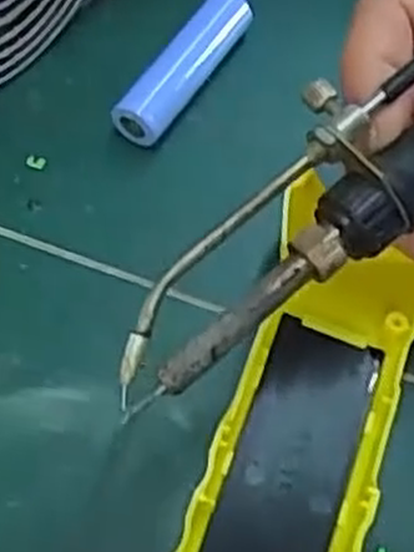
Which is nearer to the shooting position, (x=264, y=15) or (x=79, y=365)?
(x=79, y=365)

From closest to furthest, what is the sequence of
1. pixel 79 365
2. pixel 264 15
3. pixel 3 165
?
pixel 79 365 → pixel 3 165 → pixel 264 15

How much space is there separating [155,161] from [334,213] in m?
0.100

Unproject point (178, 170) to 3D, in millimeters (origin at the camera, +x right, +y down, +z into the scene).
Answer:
(-10, -36, 304)

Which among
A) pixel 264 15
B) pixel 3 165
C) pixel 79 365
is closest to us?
pixel 79 365

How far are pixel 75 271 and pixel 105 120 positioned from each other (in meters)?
0.061

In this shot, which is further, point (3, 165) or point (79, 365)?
point (3, 165)

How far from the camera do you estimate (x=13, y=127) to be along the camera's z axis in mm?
306

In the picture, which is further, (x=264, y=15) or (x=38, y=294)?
(x=264, y=15)

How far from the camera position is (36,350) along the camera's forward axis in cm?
27.1

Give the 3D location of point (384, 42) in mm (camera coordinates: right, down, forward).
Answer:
(46, -61, 234)

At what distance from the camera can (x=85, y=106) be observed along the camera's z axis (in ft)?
1.035

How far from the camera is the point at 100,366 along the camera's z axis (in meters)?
0.269

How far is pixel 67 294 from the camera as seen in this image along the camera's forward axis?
278 millimetres

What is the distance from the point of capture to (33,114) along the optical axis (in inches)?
12.21

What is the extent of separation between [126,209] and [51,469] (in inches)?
3.36

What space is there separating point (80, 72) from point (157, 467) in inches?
5.64

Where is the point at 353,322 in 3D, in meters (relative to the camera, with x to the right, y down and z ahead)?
(0.041, 0.012, 0.264)

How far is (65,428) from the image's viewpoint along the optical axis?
26.4cm

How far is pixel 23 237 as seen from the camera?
28.8cm

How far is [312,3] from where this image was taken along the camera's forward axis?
0.342 meters

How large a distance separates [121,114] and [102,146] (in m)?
0.017

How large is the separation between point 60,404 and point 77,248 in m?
0.051
